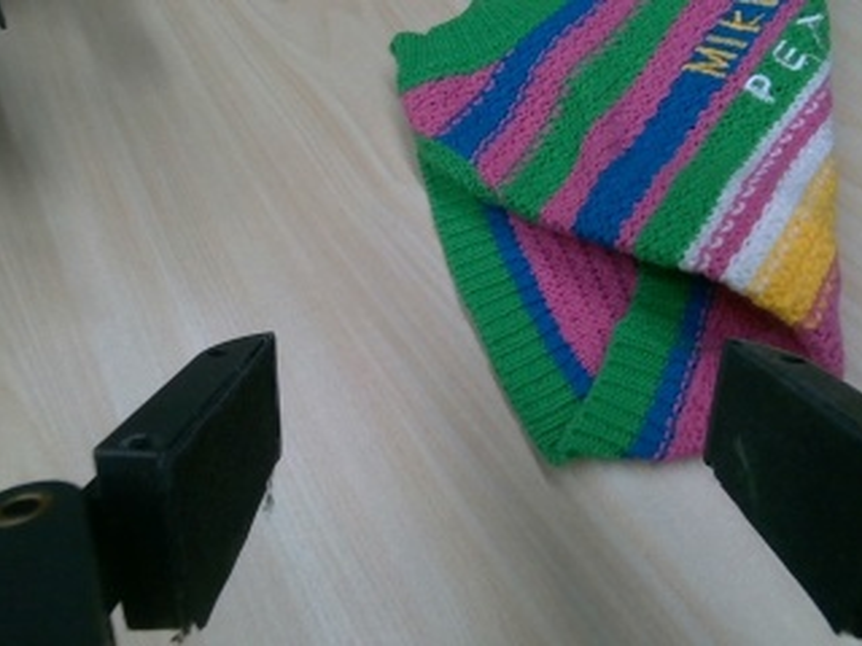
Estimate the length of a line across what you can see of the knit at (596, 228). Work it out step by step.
Actual span ≈ 11.2 cm
Endpoints: (441, 234), (834, 221)
Span in the image = √((834 − 441)² + (234 − 221)²) = 393 px
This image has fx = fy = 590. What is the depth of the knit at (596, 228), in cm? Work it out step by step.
Depth = focal length × actual span / span in the image = 590 × 11.2 / 393 = 16.8 cm
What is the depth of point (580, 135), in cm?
18.4
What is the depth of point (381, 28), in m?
0.239
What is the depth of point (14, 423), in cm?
20.1
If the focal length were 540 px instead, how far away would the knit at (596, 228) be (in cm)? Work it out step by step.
Depth = focal length × actual span / span in the image = 540 × 11.2 / 393 = 15.4 cm
